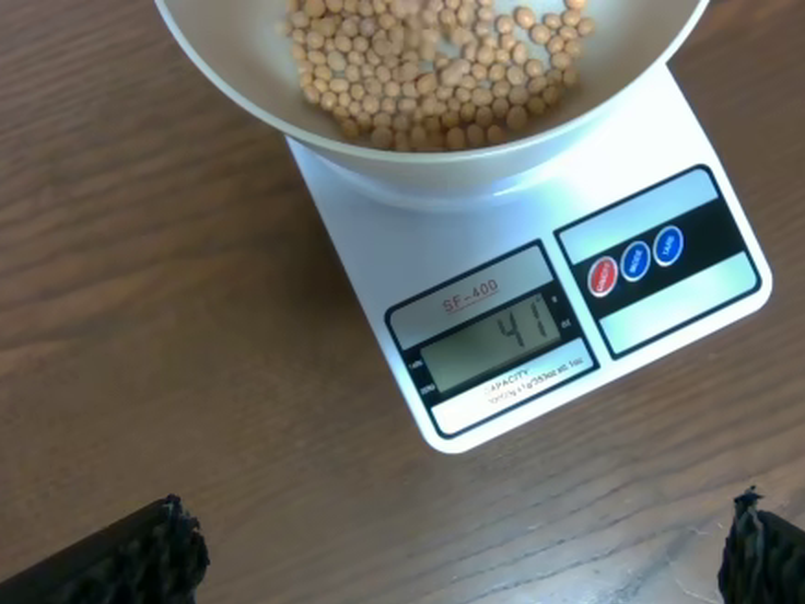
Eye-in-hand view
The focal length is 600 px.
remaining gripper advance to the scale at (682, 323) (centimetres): 14.1
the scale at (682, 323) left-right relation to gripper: right
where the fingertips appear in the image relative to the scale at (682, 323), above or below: below
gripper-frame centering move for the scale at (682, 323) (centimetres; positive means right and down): [8.5, 2.7]
